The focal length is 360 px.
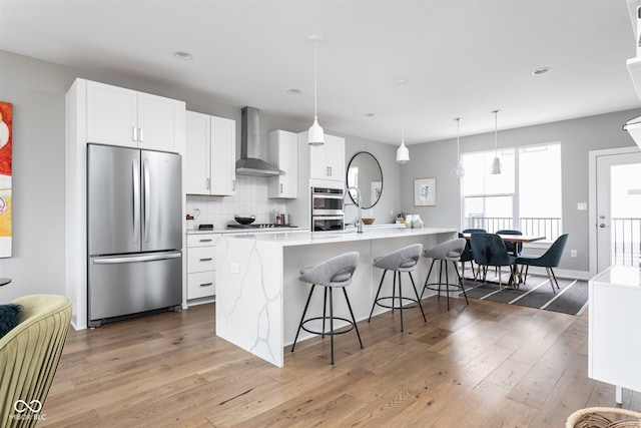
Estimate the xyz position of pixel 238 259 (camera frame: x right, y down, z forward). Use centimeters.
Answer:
(-66, 36, 287)

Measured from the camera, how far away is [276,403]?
2.01m

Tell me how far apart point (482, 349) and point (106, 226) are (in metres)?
3.53

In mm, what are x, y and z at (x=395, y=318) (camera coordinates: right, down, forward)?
(757, 1057, 3611)

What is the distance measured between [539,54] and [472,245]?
2.58m

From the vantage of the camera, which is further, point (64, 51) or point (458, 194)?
point (458, 194)

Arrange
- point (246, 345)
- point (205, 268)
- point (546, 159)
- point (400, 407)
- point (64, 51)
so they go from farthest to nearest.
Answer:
point (546, 159) > point (205, 268) > point (64, 51) > point (246, 345) > point (400, 407)

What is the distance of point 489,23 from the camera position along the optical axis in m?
2.90

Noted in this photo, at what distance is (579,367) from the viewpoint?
2.48 metres

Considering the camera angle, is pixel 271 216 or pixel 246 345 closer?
pixel 246 345

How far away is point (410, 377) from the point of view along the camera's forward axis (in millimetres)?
2320

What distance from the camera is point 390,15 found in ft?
9.12

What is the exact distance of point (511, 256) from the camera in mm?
5062

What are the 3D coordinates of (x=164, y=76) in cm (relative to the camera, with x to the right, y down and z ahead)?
(-173, -152, 395)

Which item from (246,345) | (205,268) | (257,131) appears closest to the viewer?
(246,345)

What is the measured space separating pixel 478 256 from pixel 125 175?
4588mm

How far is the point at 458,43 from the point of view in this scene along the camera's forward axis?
3.24m

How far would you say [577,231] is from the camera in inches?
230

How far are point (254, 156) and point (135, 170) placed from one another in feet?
5.83

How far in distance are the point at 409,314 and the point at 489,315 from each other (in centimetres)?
85

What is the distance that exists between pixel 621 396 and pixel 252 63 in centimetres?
389

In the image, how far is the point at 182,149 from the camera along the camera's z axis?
13.2ft

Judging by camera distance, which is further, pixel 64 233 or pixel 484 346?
pixel 64 233
